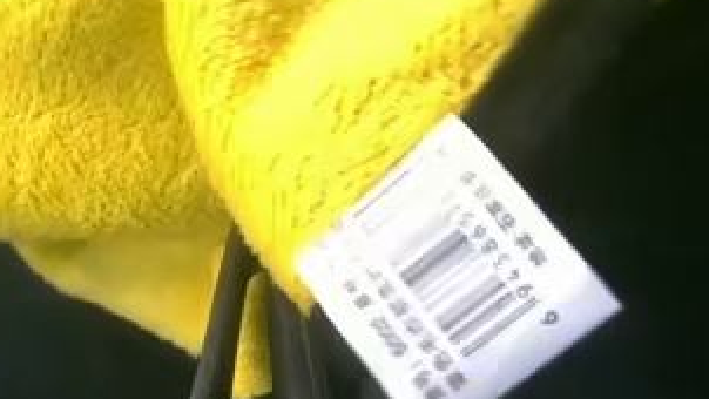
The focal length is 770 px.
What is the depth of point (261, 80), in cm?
9.8
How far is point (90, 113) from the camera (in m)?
0.125
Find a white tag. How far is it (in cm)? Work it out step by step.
Position in the image: (461, 275)
Edges: (379, 185), (524, 378)
Apparent span = sqrt((524 - 379)^2 + (378 - 185)^2) = 241 px
Physical span ≈ 2.5 cm
Depth = focal length * physical span / apparent span = 770 * 2.5 / 241 = 8.0 cm
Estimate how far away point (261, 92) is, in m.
0.097
